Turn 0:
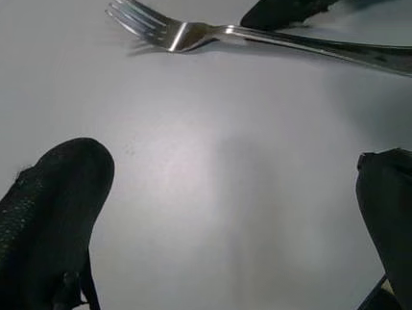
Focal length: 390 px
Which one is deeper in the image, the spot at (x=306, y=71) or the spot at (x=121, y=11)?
The spot at (x=121, y=11).
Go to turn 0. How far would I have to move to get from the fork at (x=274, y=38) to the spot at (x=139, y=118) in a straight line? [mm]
91 mm.
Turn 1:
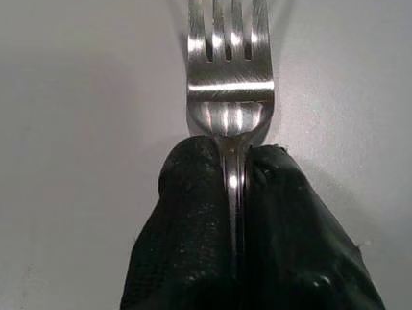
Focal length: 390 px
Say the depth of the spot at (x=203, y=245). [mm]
65 mm.
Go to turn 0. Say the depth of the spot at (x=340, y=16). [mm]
227 mm.
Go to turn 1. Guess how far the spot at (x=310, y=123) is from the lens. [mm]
110 mm.
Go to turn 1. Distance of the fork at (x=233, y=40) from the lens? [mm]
118 mm.
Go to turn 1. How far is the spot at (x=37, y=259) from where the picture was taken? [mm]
104 mm.
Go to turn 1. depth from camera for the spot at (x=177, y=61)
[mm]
116 mm.
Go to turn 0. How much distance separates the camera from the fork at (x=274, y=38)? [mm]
225 mm.
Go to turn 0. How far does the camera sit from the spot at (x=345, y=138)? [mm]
191 mm.
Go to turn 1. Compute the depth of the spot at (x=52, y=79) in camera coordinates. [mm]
121 mm.
